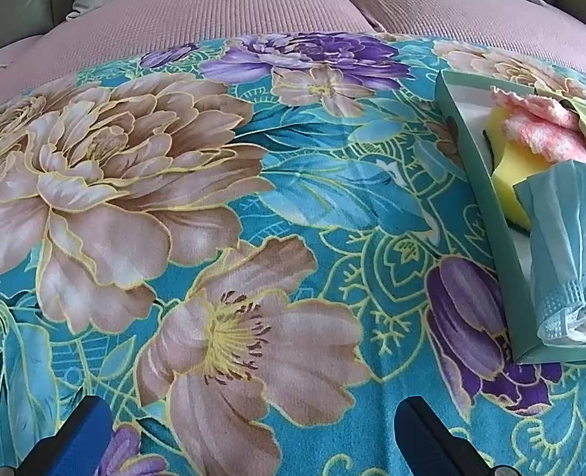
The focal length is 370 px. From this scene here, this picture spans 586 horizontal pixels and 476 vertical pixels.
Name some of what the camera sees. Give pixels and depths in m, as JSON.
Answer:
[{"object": "floral blanket", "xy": [192, 259], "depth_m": 0.202}]

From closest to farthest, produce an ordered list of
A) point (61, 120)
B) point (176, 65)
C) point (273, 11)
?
point (61, 120) → point (176, 65) → point (273, 11)

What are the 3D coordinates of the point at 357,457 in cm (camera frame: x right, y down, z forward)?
(3.0, 9.3, 13.5)

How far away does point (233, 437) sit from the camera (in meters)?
0.141

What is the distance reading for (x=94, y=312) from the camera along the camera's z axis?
0.185 meters

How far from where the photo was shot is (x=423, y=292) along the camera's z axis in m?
0.185

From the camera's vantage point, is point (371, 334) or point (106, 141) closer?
point (371, 334)

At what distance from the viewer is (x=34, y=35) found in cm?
78.3

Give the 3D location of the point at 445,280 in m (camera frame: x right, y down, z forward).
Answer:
(0.085, 0.021, 0.189)

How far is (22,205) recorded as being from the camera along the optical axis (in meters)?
0.239

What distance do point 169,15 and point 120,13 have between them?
0.152 metres

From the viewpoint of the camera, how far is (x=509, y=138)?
0.206m

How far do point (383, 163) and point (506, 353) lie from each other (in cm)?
14.3

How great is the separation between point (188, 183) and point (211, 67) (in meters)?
0.178

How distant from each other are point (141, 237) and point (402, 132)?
0.201 meters

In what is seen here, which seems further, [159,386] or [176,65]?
[176,65]

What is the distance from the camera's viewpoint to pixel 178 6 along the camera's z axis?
0.514 m

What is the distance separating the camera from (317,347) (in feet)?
0.552
